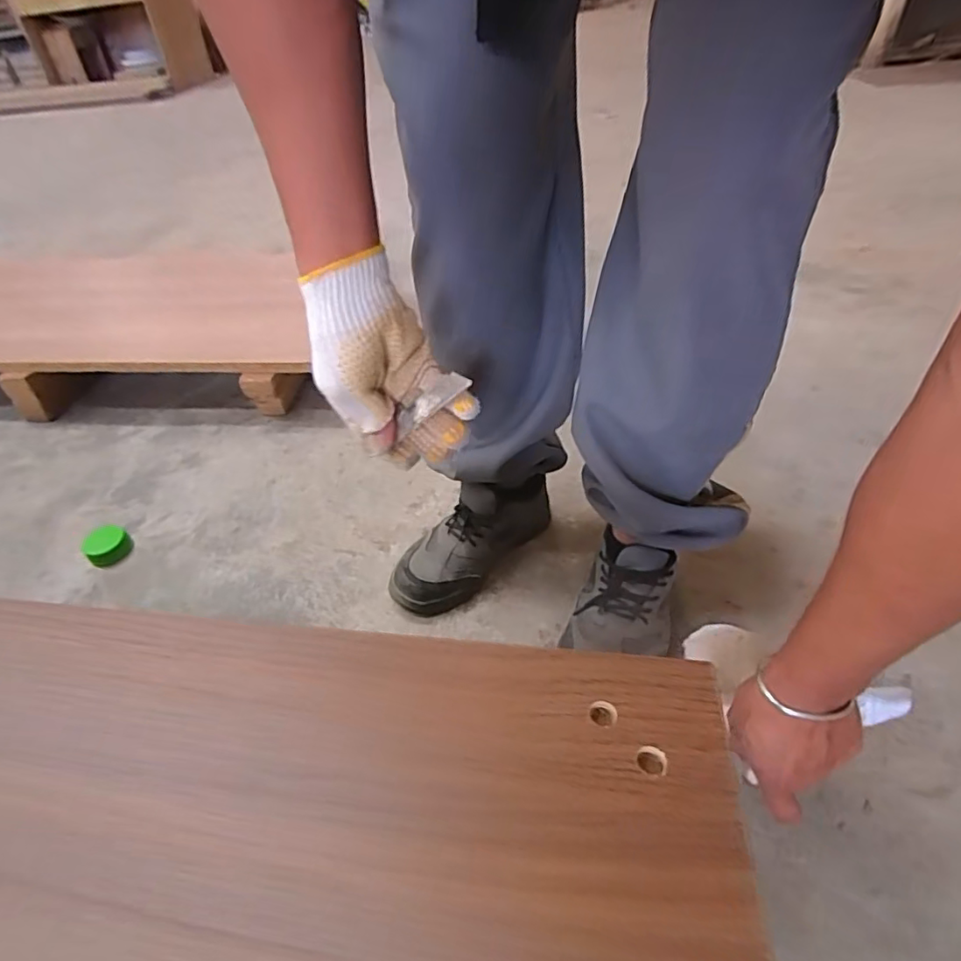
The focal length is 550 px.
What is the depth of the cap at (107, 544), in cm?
52.3
